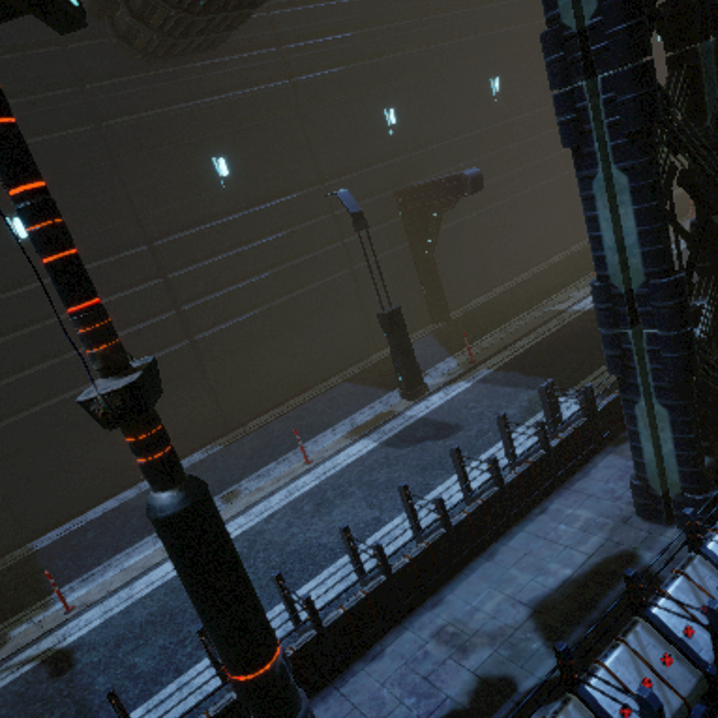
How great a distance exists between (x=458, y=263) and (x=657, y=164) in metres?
16.6

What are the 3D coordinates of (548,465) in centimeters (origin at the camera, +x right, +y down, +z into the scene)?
(319, 182, 1007)

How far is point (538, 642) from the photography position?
7.32 m

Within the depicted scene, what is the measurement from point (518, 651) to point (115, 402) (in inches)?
226

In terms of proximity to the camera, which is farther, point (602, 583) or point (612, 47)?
point (602, 583)

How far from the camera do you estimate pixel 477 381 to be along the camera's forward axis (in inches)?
621

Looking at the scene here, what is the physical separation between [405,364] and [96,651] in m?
9.33

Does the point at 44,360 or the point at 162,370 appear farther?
the point at 162,370

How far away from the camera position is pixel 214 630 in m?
5.35

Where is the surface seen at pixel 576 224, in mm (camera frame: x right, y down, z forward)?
(9720, -5988, 27049)

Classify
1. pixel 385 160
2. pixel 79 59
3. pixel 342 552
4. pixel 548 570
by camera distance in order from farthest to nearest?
pixel 385 160
pixel 79 59
pixel 342 552
pixel 548 570

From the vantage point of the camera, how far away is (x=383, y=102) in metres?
20.7

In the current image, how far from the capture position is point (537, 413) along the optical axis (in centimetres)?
1302

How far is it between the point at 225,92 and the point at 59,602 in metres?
14.0

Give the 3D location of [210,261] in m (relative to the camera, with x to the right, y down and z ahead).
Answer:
(-4.28, -2.79, 17.44)

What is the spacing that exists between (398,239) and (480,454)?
36.1 feet

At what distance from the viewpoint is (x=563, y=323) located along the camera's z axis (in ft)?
58.5

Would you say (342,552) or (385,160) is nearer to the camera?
(342,552)

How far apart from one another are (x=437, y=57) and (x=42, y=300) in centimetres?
1565

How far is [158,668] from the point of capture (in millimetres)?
9102

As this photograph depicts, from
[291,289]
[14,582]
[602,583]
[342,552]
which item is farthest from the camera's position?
[291,289]

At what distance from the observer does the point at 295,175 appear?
1903cm

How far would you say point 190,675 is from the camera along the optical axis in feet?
28.6
